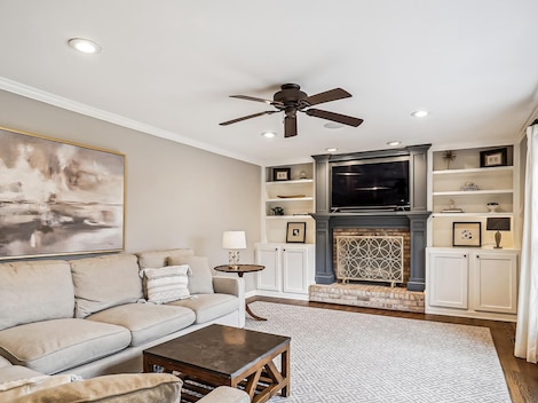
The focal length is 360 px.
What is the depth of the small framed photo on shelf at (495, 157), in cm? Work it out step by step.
Endpoints: (479, 159), (507, 156)
Actual span ~ 38.8 cm
Span in pixels = sqrt((507 - 479)**2 + (159 - 156)**2) = 28 px
Depth = focal length * actual span / span in pixels = 360 * 38.8 / 28 = 498.9 cm
